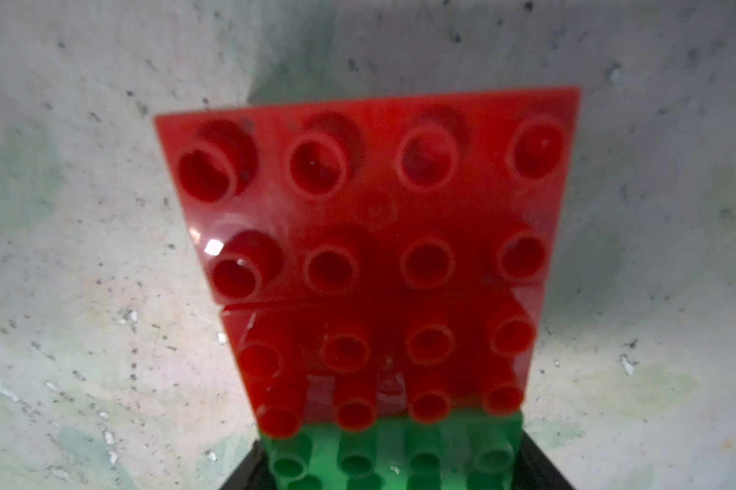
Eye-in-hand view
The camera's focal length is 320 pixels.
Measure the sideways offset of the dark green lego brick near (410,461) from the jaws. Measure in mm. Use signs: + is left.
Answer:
-5
